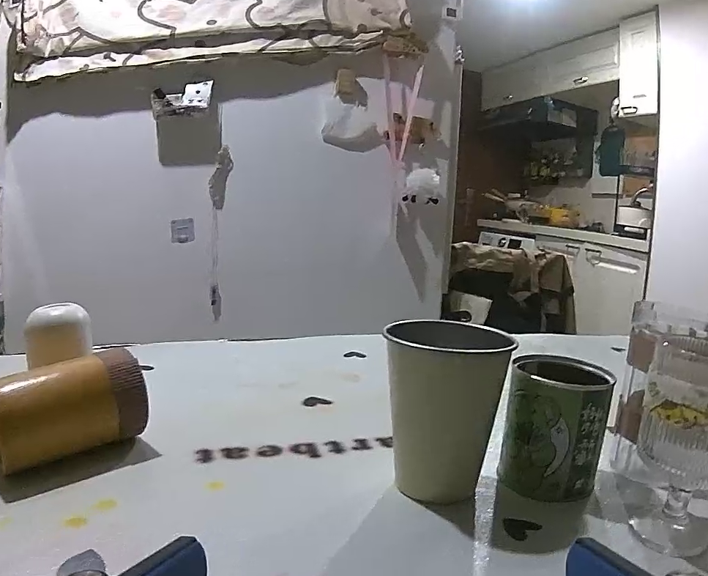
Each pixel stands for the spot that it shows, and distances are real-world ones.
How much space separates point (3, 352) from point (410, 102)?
1158mm

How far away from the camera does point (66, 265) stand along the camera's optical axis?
1.18 metres

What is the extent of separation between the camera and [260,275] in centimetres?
130.0

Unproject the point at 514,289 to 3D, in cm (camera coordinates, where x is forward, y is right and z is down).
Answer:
(153.2, 45.8, -0.5)

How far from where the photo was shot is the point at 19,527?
0.26 meters

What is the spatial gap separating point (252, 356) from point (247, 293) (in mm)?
674

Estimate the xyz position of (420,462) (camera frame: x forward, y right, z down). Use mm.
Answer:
(315, 40, 104)

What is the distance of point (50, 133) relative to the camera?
3.702 feet

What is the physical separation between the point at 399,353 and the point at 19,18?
51.00 inches

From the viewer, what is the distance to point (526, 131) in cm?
328.9

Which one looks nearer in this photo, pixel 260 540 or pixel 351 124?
pixel 260 540

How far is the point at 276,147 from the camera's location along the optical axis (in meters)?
1.27

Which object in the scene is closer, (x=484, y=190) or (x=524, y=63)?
(x=524, y=63)

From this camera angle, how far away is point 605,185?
2903mm

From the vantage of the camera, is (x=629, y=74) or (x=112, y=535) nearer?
(x=112, y=535)

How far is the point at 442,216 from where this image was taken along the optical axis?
4.547 feet

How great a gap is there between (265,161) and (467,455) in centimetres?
107.1

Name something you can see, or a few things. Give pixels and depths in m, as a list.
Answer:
- toppled wooden cup (64, 409): 0.336 m
